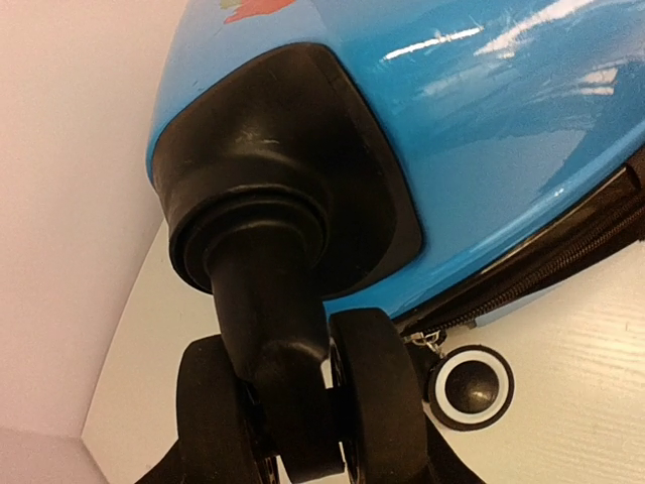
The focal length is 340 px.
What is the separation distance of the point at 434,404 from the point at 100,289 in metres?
0.49

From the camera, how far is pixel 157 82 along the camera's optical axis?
492mm

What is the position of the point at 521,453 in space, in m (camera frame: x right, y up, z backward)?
(0.147, -0.153, -0.178)

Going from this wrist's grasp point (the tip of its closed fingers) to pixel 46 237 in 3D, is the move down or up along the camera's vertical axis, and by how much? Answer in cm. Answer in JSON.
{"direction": "up", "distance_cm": 5.1}

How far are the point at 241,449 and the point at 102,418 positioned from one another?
53.0 centimetres

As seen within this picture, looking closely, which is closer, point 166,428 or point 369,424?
point 369,424

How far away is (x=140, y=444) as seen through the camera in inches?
13.88

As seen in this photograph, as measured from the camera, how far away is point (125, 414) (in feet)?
1.28

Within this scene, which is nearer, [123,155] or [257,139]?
[257,139]

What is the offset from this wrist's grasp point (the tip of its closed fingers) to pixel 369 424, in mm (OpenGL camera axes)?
(11, 16, 33)

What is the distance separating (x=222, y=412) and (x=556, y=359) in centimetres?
24.1

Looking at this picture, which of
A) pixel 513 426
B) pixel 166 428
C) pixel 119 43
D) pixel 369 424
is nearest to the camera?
pixel 369 424

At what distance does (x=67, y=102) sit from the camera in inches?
14.97

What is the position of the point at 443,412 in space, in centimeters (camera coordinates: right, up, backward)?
(9.8, -13.1, -22.0)

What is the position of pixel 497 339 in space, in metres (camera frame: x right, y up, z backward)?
(0.139, -0.077, -0.225)

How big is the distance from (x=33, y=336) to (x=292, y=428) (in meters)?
0.53

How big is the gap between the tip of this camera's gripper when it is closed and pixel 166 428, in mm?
354

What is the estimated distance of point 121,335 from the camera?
0.46 metres

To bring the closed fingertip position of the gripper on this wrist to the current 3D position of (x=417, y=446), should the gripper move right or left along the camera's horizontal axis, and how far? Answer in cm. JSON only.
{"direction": "right", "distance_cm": 2.1}

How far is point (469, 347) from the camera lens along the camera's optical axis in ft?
0.76

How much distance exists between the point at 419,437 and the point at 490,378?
0.20m

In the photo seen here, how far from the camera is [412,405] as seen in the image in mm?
63

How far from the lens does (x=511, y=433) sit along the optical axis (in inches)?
7.43

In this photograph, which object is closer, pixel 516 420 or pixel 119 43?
pixel 516 420

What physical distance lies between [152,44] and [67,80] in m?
0.16

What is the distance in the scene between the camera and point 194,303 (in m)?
0.41

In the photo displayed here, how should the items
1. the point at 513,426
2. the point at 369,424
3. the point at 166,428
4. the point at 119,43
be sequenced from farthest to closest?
the point at 119,43
the point at 166,428
the point at 513,426
the point at 369,424
